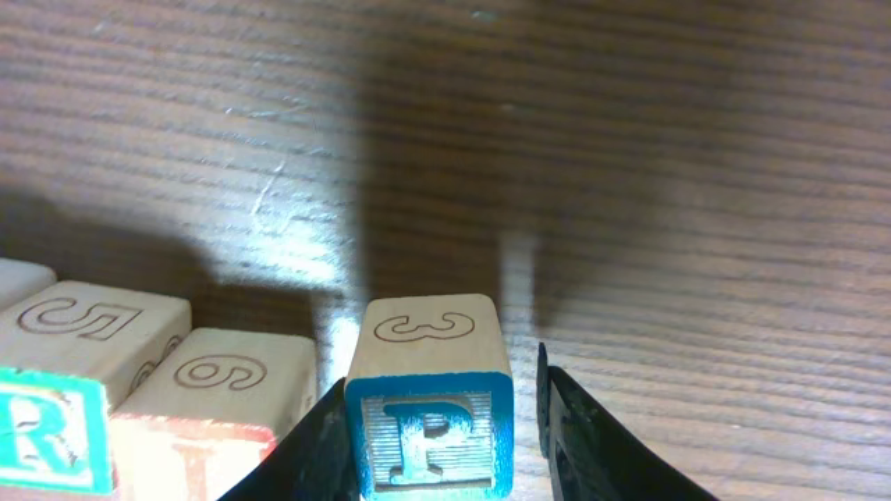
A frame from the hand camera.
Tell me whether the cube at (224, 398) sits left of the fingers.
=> yes
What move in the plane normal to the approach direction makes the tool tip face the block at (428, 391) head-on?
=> 0.2 centimetres left / 1.7 centimetres up
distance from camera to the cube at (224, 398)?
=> 8.5 centimetres
